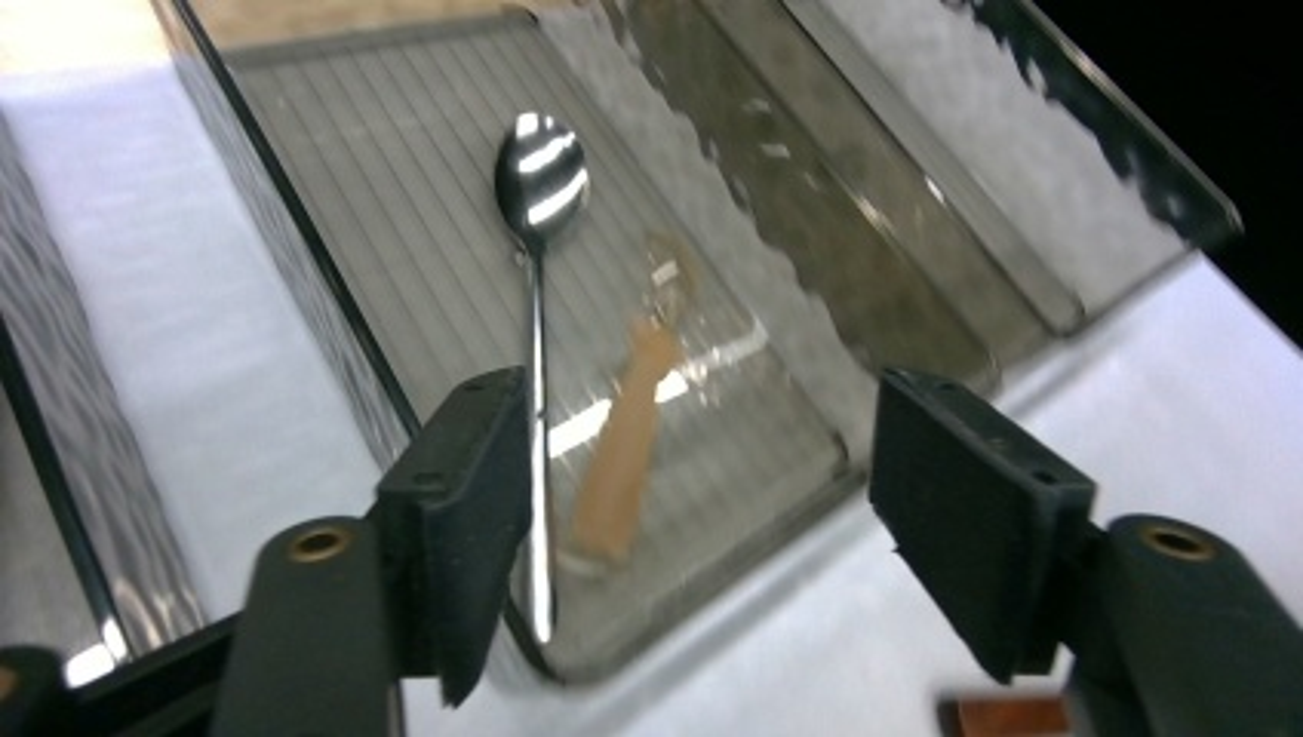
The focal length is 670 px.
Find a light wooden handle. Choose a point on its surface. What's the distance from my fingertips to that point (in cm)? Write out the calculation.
Where the fingertips would meet: pixel (708, 413), depth ≈ 11.4 cm
Light wooden handle: pixel (622, 462), depth ≈ 22.4 cm
Forward = object depth - fingertip depth = 22.4 - 11.4 = 11.0 cm
Right of the fingertips ≈ -1.9 cm
Down from the fingertips ≈ 2.4 cm
Total distance = √(forward² + right² + down²) = √(11.0² + (-1.9)² + 2.4²) = 11.4 cm
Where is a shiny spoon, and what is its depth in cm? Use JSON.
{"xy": [539, 308], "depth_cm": 24.0}
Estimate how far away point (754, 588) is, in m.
0.221
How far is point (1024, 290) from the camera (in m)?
0.334
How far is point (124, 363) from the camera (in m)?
0.192
